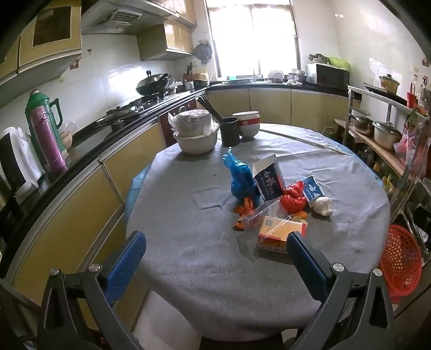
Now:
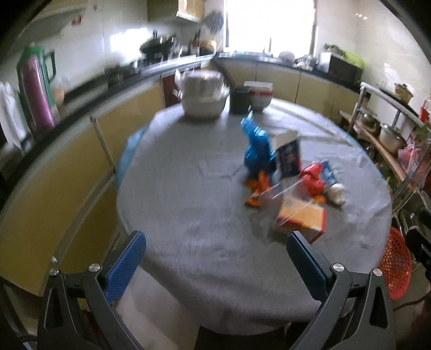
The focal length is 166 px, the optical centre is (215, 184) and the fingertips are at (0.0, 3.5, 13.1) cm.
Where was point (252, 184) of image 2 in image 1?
[238, 210]
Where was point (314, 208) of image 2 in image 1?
[293, 224]
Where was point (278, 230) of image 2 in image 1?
[263, 247]
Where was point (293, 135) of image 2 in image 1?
[271, 160]
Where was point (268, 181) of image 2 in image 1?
[252, 205]
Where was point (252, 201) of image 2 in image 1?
[239, 224]
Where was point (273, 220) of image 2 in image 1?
[257, 239]
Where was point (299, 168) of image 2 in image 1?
[282, 189]
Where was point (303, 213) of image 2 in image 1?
[282, 229]
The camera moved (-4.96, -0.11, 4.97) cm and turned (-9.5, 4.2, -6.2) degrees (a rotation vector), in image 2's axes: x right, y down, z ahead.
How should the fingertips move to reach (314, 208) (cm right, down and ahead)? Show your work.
Same point in image 1: (293, 224)
Lens distortion: too large to triangulate
Depth by eye: about 23.4 cm
Right of the camera: about 16.3 cm
Down from the camera: about 3.9 cm
Offset = (right, down, depth) - fingertips = (16.3, 3.9, 23.4) - (0.0, 3.5, 13.1) = (16.3, 0.4, 10.3) cm
Between the fingers? no
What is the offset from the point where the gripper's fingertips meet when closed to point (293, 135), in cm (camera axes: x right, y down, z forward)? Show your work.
Same point in image 1: (271, 160)
Lens distortion: too large to triangulate
Depth by eye: about 27.9 cm
Right of the camera: about 14.8 cm
Down from the camera: about -9.3 cm
Offset = (right, down, depth) - fingertips = (14.8, -9.3, 27.9) - (0.0, 3.5, 13.1) = (14.8, -12.8, 14.8) cm
Between the fingers? no
